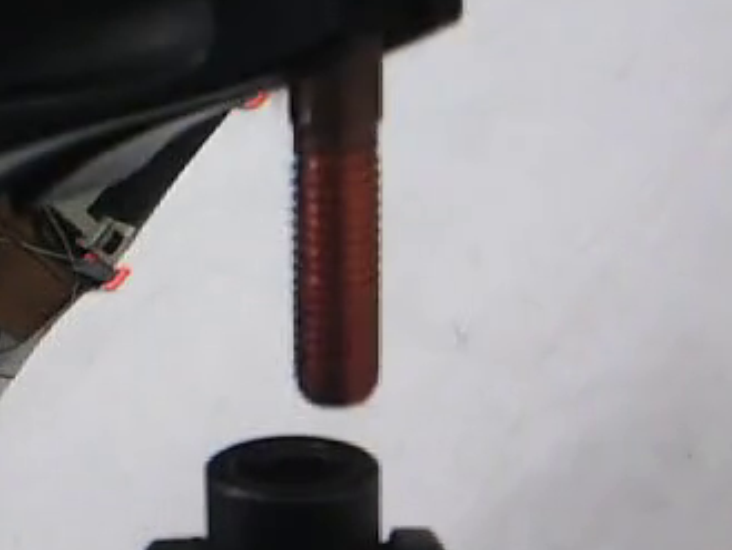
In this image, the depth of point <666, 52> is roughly 18.1 in.
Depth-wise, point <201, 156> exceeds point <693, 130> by 9.3 in.
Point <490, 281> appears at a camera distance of 17.3 in.
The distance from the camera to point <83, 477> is 20.9 in.
